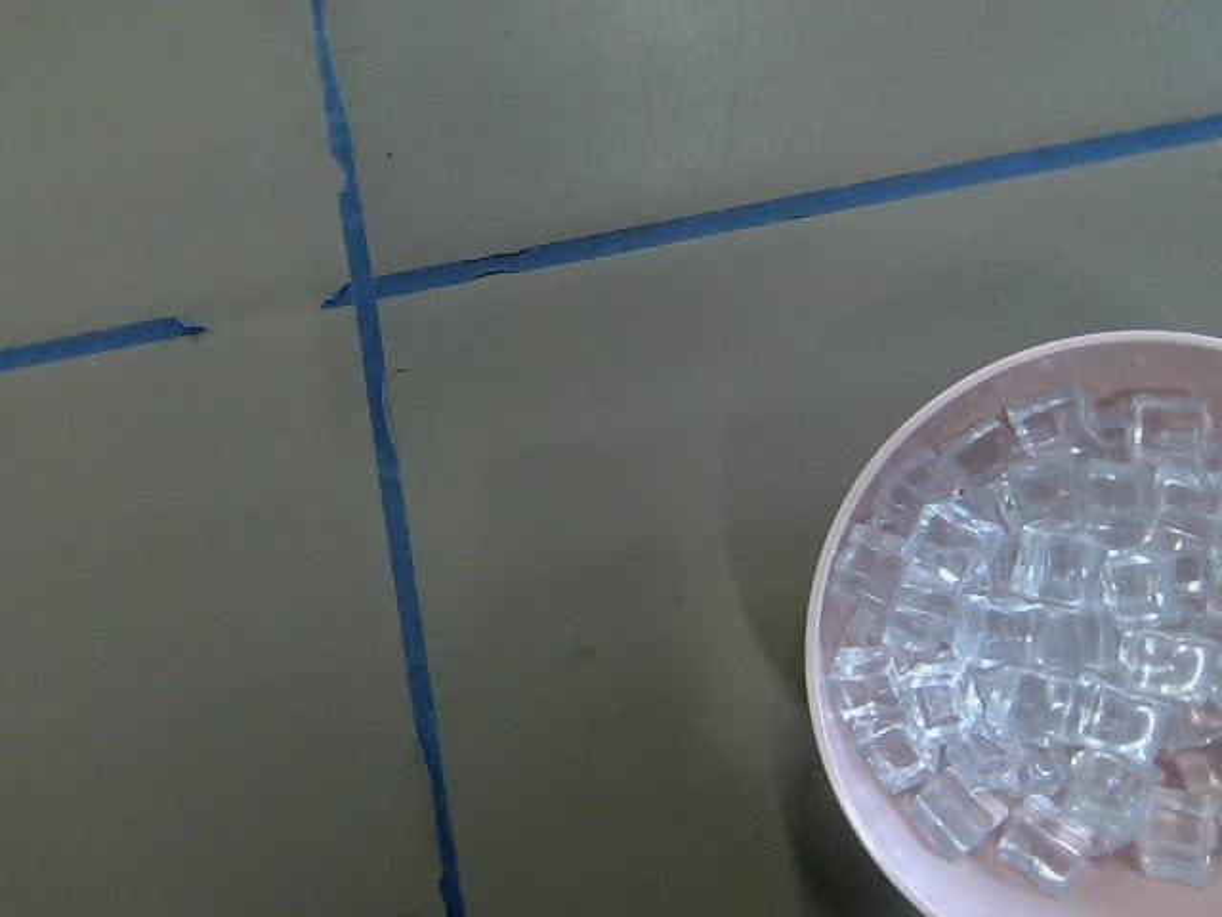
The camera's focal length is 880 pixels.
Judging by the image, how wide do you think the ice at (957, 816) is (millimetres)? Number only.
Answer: 28
